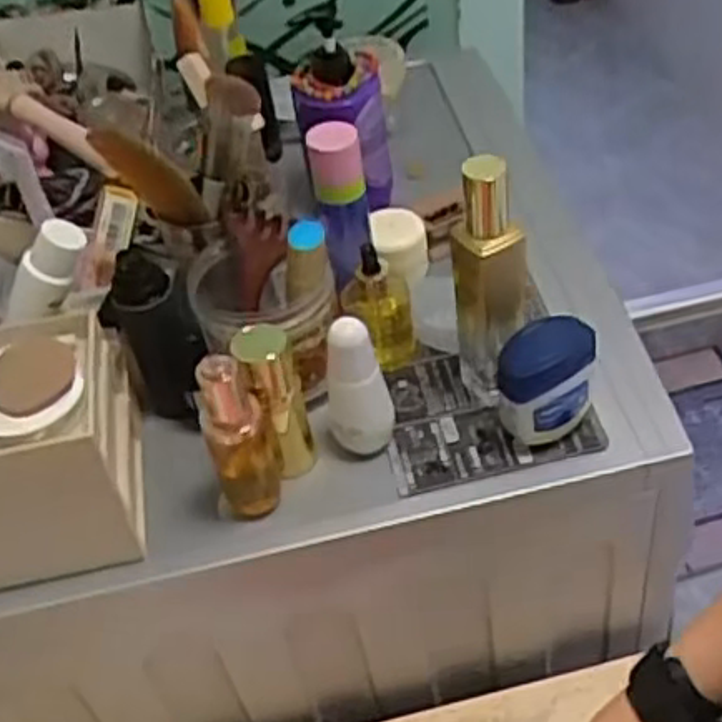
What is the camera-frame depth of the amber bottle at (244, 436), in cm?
64.4
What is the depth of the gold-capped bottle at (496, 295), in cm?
68.4
